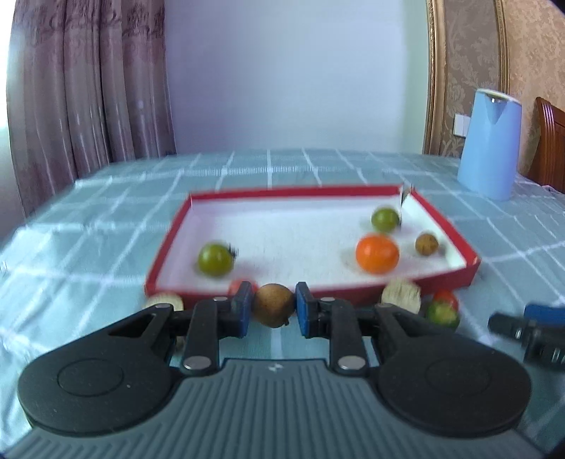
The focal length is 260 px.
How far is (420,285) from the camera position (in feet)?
0.640

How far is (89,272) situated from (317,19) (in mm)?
1183

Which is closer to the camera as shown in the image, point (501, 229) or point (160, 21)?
point (501, 229)

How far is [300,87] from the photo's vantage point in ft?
3.397

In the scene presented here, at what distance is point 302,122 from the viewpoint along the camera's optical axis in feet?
3.643

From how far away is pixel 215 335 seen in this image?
73 mm

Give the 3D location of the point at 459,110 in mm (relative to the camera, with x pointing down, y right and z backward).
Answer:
(-463, 752, -807)

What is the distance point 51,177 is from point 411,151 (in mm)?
1449

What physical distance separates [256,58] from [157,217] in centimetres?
97.6

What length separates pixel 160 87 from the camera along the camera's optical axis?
111.4 cm

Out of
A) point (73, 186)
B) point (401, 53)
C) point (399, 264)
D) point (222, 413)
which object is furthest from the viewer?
point (401, 53)

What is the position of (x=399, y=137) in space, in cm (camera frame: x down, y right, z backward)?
(-38.0, 55.1, -103.0)

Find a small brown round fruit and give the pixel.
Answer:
(273,305)

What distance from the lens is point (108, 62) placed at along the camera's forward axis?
71.7 centimetres

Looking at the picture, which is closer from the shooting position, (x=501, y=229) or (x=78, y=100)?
(x=501, y=229)

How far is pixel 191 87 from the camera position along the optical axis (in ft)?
3.685

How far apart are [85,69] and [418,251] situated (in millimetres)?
1050

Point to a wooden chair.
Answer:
[551, 141]

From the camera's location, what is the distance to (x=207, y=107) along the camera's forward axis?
116.4cm
